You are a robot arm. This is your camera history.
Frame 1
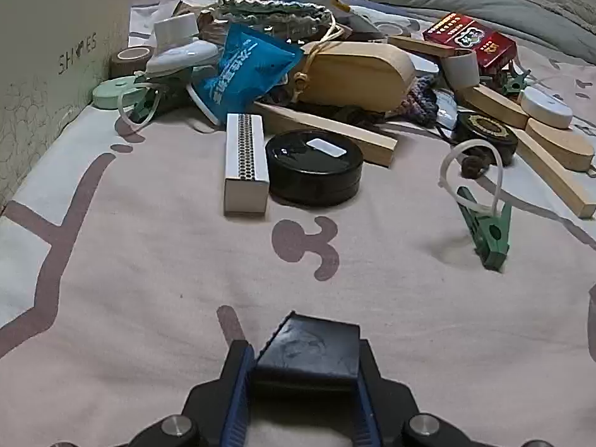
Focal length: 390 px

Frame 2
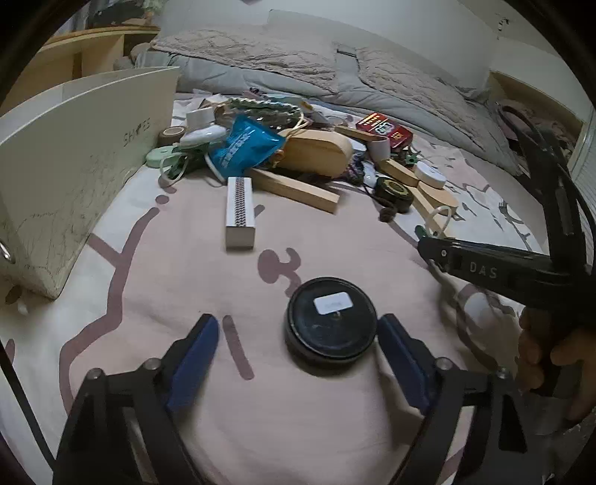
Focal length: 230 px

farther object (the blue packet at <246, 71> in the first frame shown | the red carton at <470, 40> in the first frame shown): red carton
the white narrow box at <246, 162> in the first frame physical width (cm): 1.9
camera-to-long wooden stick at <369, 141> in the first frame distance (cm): 21.2
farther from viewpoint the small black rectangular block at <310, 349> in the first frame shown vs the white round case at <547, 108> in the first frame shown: white round case
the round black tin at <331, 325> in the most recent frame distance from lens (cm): 10.7
